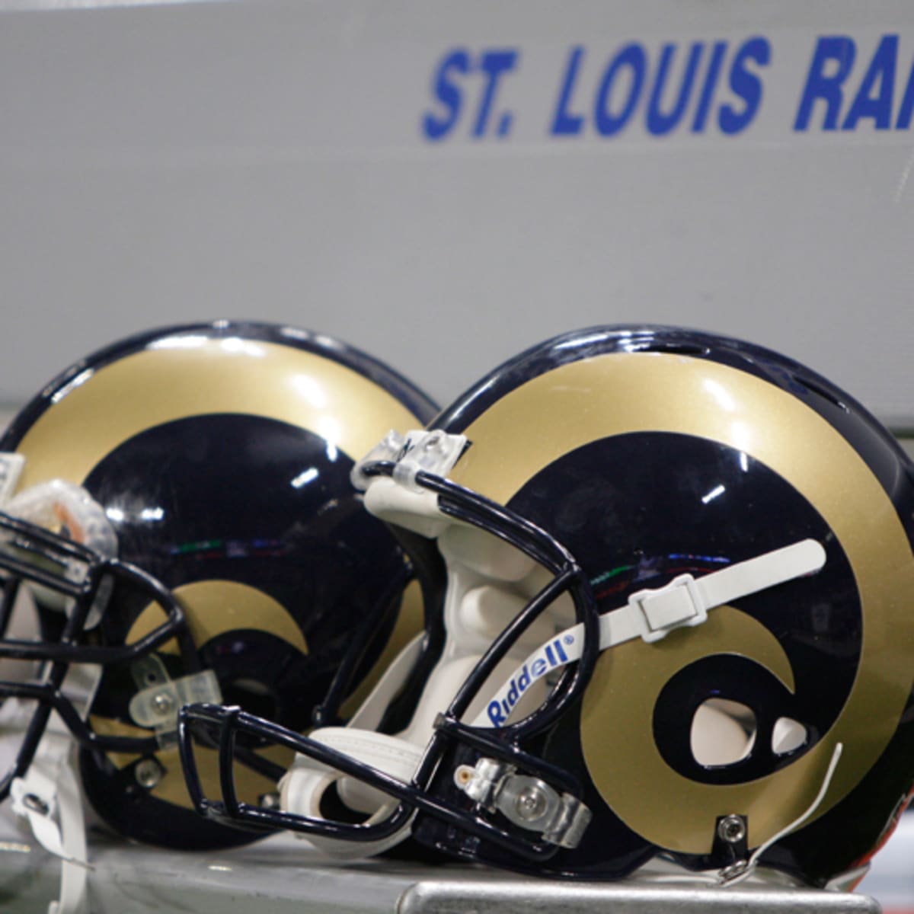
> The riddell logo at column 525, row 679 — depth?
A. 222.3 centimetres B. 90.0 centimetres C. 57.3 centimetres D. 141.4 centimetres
B
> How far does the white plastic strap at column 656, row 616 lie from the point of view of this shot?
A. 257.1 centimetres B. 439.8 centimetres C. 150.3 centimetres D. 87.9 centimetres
D
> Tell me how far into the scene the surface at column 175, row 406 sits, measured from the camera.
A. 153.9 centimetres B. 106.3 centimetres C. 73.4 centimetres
B
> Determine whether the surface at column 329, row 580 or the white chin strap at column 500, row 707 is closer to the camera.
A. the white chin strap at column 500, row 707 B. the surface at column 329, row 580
A
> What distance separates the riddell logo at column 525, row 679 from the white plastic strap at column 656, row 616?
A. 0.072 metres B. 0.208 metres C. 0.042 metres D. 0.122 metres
A
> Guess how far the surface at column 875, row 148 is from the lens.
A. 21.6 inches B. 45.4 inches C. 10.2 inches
B
